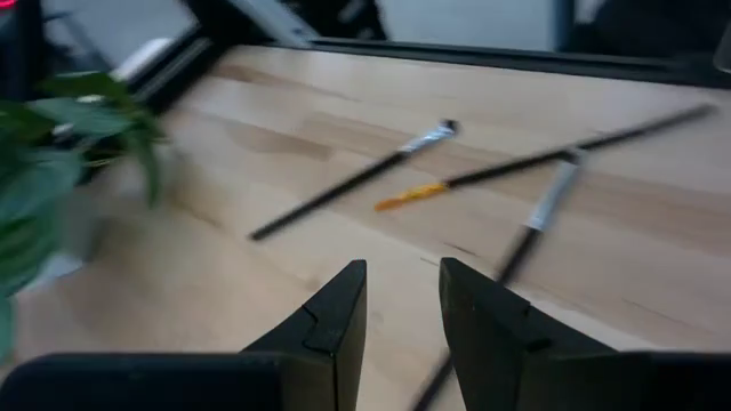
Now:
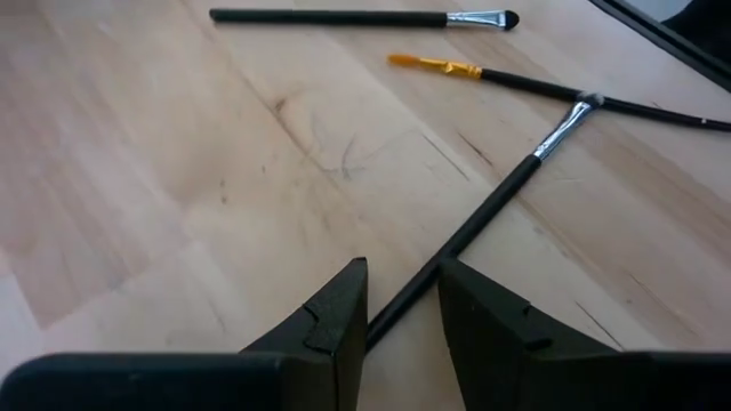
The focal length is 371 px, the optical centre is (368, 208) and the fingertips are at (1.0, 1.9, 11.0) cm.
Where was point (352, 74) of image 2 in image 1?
[355, 232]
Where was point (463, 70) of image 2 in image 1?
[432, 189]
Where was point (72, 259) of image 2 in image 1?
out of view
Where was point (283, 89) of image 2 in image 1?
[314, 267]
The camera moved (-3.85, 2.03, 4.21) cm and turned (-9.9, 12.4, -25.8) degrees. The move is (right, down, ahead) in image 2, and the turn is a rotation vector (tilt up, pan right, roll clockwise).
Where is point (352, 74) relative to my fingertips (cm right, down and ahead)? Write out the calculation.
Match in image 1: (355, 232)
Lens distortion: small
Without the rotation = (355, 232) rotated by (9.9, -12.4, 25.8) degrees = (280, 143)
Shift in x = 280 - 352 = -72 px
Pixels from centre = 280 - 368 = -88 px
Depth = (focal length * move right - pixels from centre * move ahead) / shift = (371 * (-3.85) - (-88) * 4.21) / (-72) = (-1428.35 - (-370.48)) / (-72) = -1057.87 / (-72) = 14.7 cm
Right of the camera = (x - centre x) * depth / focal length = (352 - 368) * 14.7 / 371 = -0.6 cm
Down from the camera = (y - centre y) * depth / focal length = (74 - 208) * 14.7 / 371 = -5.3 cm
From the fingertips = (right, down, depth) - fingertips = (-0.6, -5.3, 14.7) - (1.0, 1.9, 11.0) = (-1.6, -7.2, 3.7) cm
If I closed now, would that point be between the fingertips? no
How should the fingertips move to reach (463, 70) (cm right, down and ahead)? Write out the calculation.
Match in image 1: (432, 189)
Lens distortion: small
Without the rotation = (432, 189) rotated by (9.9, -12.4, 25.8) degrees = (370, 139)
Shift in x = 370 - 463 = -93 px
Pixels from centre = 370 - 368 = 2 px
Depth = (focal length * move right - pixels from centre * move ahead) / shift = (371 * (-3.85) - 2 * 4.21) / (-93) = (-1428.35 - 8.42) / (-93) = -1436.77 / (-93) = 15.4 cm
Right of the camera = (x - centre x) * depth / focal length = (463 - 368) * 15.4 / 371 = 3.9 cm
Down from the camera = (y - centre y) * depth / focal length = (70 - 208) * 15.4 / 371 = -5.7 cm
From the fingertips = (right, down, depth) - fingertips = (3.9, -5.7, 15.4) - (1.0, 1.9, 11.0) = (2.9, -7.6, 4.4) cm
If I closed now, would that point be between the fingertips? no
